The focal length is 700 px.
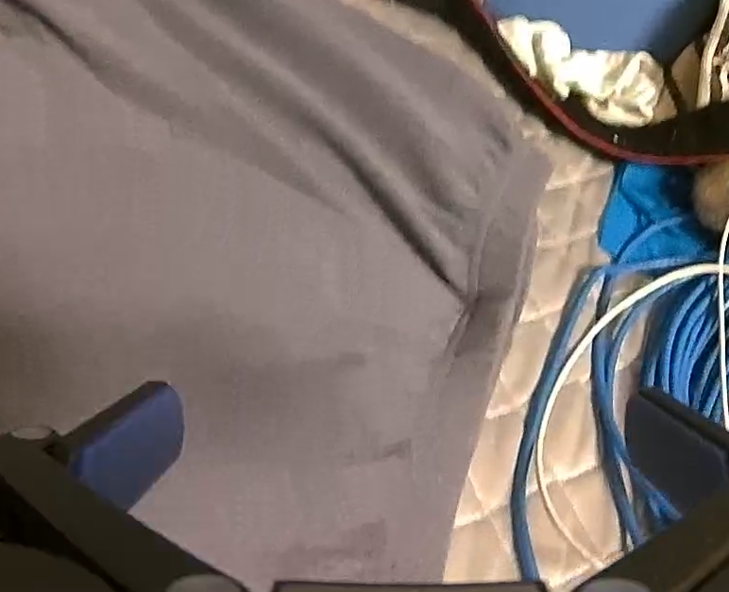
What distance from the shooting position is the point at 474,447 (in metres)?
0.315

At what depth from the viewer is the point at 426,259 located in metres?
0.371

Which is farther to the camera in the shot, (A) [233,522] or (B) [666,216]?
(B) [666,216]

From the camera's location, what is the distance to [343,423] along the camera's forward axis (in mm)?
300

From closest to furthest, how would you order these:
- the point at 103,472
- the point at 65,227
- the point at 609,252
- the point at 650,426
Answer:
the point at 103,472
the point at 650,426
the point at 65,227
the point at 609,252

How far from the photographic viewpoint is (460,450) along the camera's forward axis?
1.018ft

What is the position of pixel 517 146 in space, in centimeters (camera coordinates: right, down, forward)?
(9.8, -9.5, 43.7)

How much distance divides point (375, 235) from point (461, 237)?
48 mm

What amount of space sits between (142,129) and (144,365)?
14.6cm

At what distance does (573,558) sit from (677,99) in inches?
14.05

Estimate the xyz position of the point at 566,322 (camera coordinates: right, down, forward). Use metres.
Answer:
(0.112, 0.016, 0.383)

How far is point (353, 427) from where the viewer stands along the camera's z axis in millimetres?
300

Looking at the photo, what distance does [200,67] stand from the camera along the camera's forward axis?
1.374 feet

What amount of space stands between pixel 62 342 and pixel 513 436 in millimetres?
213

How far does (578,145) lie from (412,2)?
165 mm

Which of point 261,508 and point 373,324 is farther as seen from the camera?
point 373,324

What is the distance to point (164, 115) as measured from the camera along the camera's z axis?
38.5 cm

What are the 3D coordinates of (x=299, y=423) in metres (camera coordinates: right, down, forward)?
(-0.028, 0.054, 0.295)

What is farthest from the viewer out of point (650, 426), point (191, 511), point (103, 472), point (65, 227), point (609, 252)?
point (609, 252)

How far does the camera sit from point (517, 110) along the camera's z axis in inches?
19.20

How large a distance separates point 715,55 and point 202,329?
399 mm

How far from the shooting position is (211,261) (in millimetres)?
330

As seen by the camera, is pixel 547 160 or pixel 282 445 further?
pixel 547 160
